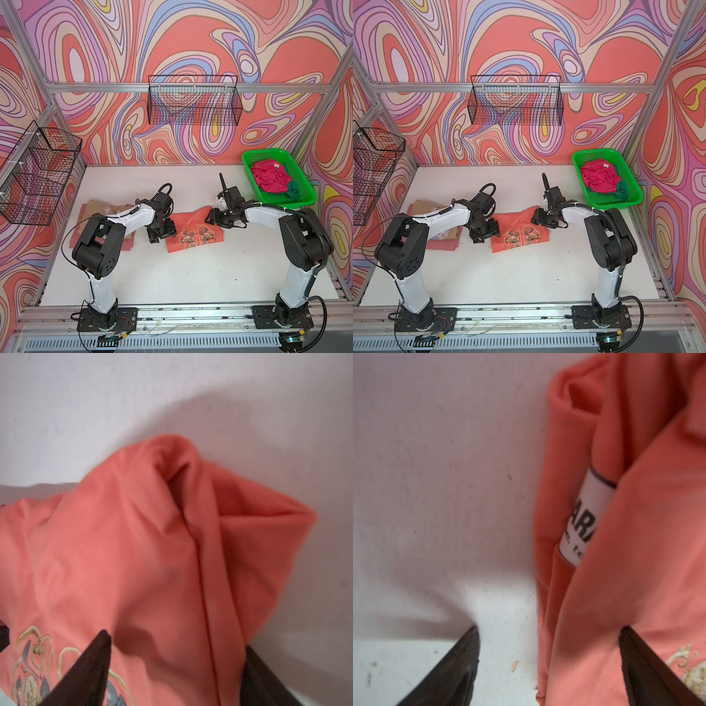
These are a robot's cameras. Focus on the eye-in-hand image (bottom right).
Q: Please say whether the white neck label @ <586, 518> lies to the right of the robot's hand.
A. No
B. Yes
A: B
